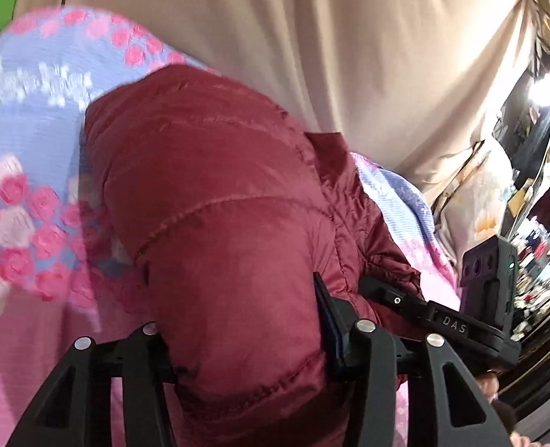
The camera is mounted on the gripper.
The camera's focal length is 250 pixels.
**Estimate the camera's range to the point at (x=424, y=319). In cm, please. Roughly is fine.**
14

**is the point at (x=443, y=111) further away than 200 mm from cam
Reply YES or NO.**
YES

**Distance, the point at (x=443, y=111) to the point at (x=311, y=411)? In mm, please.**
848

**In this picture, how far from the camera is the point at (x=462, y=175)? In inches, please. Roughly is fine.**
29

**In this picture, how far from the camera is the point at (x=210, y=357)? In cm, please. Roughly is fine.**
6

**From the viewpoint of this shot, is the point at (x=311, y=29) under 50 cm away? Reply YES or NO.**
YES

